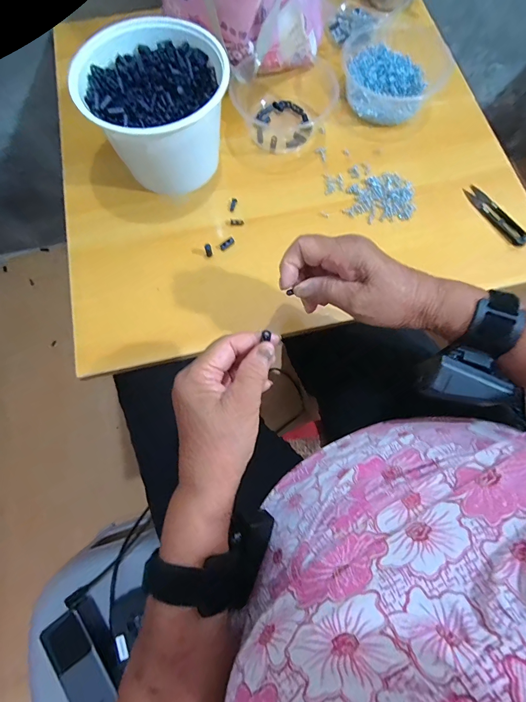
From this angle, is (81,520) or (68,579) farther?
(81,520)

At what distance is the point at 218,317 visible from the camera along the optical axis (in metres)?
0.428

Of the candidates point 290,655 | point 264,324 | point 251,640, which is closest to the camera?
point 290,655

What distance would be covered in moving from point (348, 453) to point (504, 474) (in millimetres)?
136

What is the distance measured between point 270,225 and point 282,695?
0.434m

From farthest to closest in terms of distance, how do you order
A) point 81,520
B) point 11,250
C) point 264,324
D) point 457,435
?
1. point 11,250
2. point 81,520
3. point 264,324
4. point 457,435

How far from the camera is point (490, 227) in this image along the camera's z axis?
45.2cm

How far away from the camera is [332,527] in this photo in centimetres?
25.2

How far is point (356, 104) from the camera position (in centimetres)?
49.3

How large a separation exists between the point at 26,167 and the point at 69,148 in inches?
15.59

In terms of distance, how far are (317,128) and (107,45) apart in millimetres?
271

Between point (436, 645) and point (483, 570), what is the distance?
47 mm

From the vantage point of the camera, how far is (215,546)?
23.7 cm

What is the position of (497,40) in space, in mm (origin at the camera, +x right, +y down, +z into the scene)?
(524, -695, 786)

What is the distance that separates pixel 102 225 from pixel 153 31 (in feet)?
0.735

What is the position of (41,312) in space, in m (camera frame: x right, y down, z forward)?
(-0.639, -0.111, 1.012)

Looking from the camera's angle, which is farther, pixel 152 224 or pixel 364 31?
pixel 364 31

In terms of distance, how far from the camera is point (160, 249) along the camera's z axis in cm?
44.3

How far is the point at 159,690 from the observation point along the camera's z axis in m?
0.206

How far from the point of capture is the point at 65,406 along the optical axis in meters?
0.974

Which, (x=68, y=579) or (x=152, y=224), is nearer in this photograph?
(x=152, y=224)

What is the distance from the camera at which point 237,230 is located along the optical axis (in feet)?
1.469

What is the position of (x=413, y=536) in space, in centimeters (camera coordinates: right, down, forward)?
(8.2, 10.1, 19.1)
